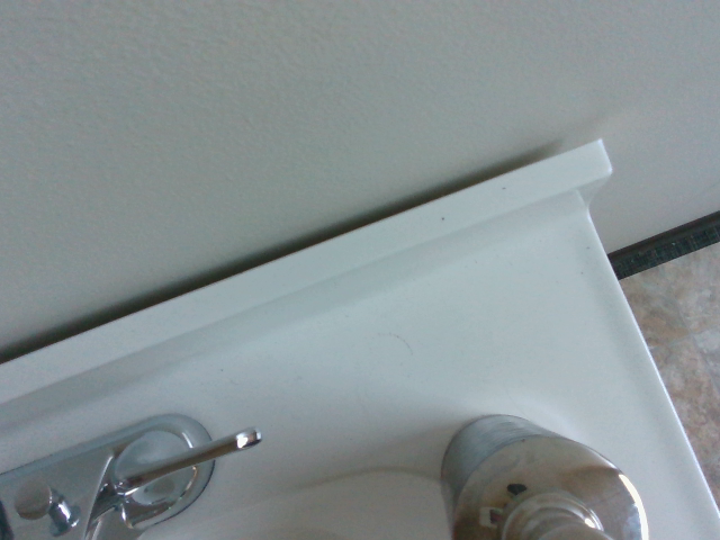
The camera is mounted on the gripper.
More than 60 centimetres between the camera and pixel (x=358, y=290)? No
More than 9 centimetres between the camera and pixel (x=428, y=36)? Yes
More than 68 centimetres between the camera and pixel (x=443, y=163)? No
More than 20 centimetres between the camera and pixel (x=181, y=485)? Yes
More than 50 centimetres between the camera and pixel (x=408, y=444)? No
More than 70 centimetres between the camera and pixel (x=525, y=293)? No
